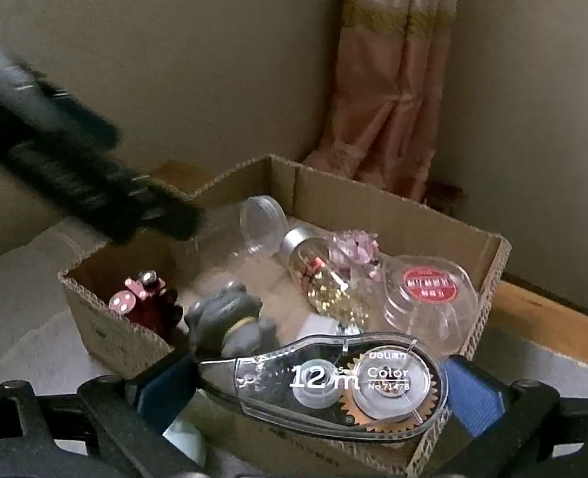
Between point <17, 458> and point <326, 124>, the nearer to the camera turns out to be point <17, 458>.
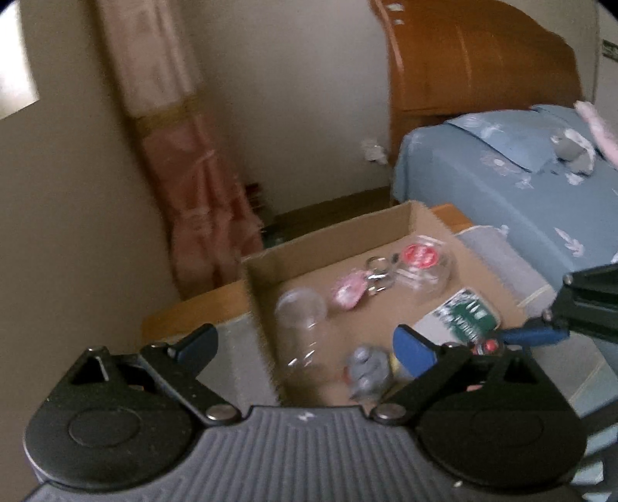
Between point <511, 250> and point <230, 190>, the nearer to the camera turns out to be point <511, 250>.
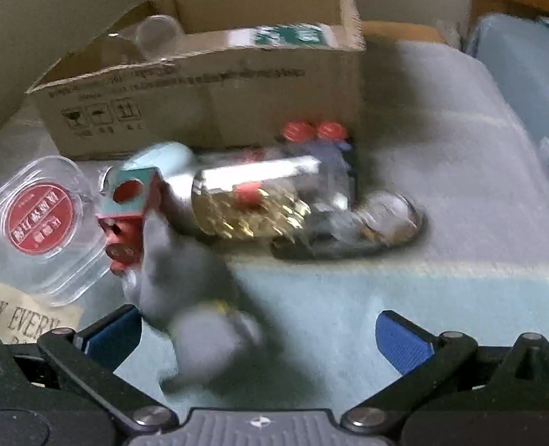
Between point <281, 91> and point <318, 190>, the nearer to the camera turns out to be point <318, 190>.
